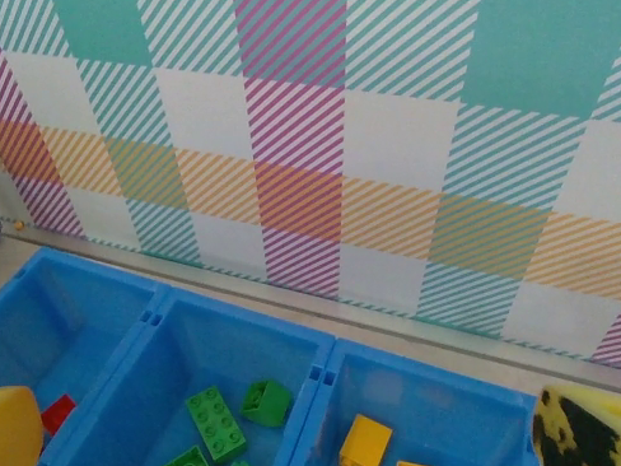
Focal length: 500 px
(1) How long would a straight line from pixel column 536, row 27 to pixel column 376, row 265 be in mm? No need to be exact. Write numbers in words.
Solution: two hundred seventy-three millimetres
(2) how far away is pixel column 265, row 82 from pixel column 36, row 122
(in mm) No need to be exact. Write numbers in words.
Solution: two hundred ninety-three millimetres
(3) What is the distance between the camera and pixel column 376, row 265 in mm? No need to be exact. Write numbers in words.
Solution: five hundred twenty-nine millimetres
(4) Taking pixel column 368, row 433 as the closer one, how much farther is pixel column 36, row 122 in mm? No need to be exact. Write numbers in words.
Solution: one hundred four millimetres
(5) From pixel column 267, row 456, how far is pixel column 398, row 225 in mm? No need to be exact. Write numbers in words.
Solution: two hundred forty-one millimetres
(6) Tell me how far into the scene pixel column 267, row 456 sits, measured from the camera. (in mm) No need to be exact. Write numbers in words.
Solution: four hundred forty-three millimetres
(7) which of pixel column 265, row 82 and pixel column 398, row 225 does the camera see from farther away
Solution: pixel column 398, row 225
